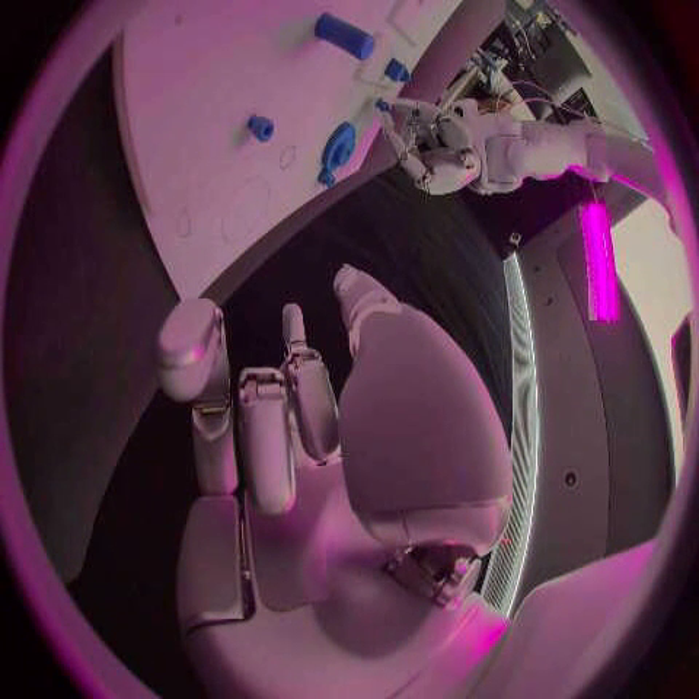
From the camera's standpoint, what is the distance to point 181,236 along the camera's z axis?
4.32 inches

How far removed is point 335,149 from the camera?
211 millimetres

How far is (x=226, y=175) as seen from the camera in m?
0.11

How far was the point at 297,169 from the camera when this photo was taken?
193 mm

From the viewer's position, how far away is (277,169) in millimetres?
164

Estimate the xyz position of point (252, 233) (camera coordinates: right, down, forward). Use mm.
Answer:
(-112, -111, 206)

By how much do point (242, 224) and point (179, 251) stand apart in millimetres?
77

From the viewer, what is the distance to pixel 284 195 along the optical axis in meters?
0.21

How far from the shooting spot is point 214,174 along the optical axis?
0.10m

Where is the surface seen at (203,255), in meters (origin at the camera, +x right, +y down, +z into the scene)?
(-0.134, -0.070, 0.148)

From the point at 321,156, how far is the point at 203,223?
171mm

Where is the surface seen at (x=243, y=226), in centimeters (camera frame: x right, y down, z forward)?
(-11.0, -10.6, 18.1)

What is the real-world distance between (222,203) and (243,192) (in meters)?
0.03

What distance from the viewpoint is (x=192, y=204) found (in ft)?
0.34

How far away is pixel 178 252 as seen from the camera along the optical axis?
11.6 cm
